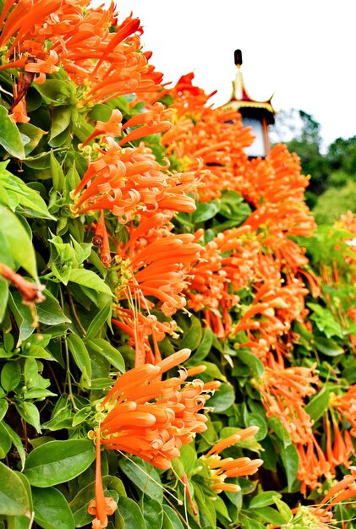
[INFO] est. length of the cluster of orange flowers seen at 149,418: 129 mm
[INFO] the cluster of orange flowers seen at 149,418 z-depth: 596 mm
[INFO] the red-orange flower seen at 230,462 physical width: 42 mm
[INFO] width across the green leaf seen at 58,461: 29 mm
